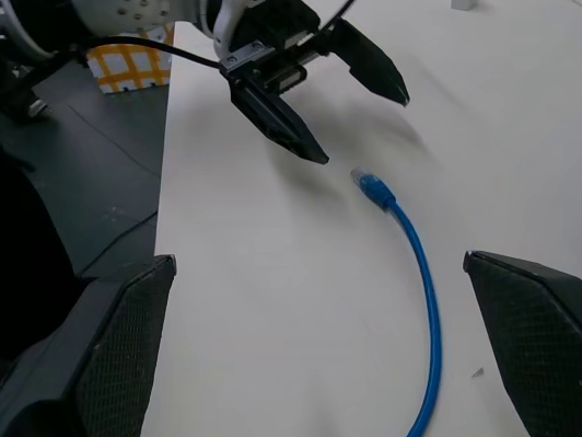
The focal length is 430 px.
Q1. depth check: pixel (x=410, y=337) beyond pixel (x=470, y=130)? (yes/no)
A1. No.

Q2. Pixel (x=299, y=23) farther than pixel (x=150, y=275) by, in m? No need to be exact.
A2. Estimated 0.19 meters.

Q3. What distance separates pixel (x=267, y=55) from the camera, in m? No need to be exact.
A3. Its depth is about 0.27 meters.

